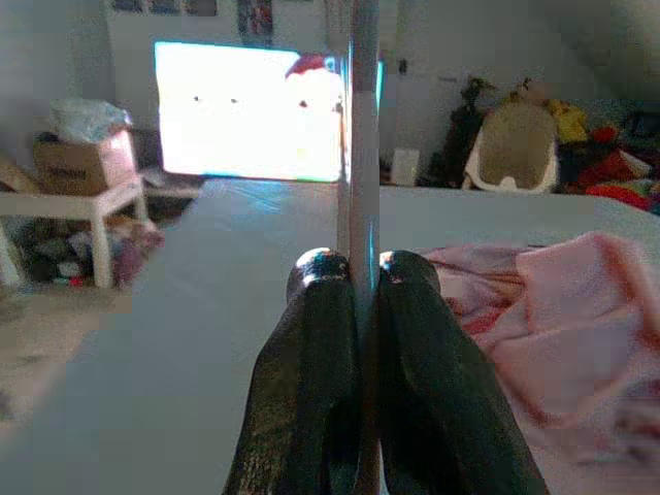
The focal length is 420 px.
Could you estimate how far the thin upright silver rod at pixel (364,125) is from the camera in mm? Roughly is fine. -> 89 mm
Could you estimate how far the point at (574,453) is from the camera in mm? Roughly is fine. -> 197 mm
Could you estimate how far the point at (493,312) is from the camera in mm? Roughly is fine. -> 268 mm
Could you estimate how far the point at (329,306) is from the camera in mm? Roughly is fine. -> 72 mm
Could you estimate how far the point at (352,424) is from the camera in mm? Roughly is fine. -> 63 mm
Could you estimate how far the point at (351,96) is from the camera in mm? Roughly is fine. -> 89 mm
